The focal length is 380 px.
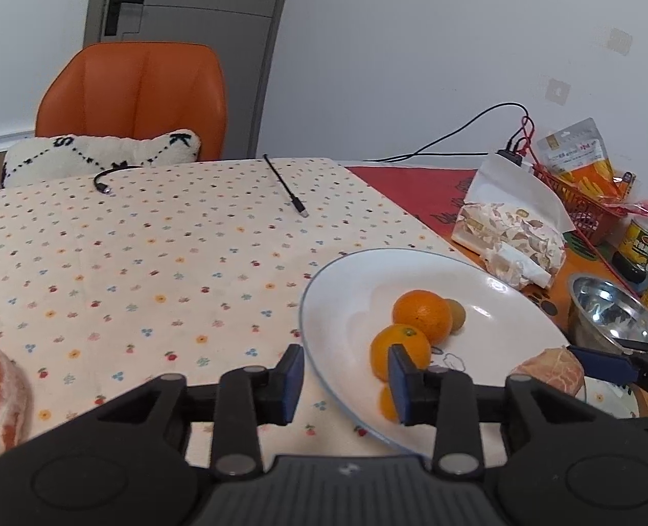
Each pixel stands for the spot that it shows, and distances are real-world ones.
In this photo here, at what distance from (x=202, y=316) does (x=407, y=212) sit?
31.2cm

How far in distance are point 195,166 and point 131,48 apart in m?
0.54

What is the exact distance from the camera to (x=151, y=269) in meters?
0.29

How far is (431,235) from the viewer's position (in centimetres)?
43.6

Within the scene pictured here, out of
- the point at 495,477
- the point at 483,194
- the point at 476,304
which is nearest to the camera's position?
the point at 495,477

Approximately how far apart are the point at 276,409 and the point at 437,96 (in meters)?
1.06

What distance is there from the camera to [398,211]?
19.06 inches

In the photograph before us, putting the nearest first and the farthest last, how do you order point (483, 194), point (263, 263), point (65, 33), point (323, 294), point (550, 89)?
1. point (323, 294)
2. point (263, 263)
3. point (483, 194)
4. point (550, 89)
5. point (65, 33)

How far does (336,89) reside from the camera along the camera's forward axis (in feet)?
4.29

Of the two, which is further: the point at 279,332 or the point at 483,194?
the point at 483,194

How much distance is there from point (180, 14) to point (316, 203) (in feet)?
4.63

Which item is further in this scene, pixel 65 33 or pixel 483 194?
pixel 65 33

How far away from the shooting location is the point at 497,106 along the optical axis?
0.83 metres

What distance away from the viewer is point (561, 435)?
5.9cm

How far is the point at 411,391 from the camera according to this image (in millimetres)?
105

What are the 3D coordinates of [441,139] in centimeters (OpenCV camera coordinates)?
(31.4, -33.5, 95.3)

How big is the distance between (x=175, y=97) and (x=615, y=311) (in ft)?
2.98

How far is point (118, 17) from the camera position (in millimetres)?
1133

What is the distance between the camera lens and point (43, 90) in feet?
3.67

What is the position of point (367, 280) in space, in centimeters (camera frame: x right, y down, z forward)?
(3.4, 1.4, 29.6)

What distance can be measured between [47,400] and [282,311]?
7.14 inches

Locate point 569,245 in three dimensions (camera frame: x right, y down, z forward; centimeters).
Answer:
(42.4, -3.0, 56.3)

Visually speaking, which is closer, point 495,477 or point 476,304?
point 495,477
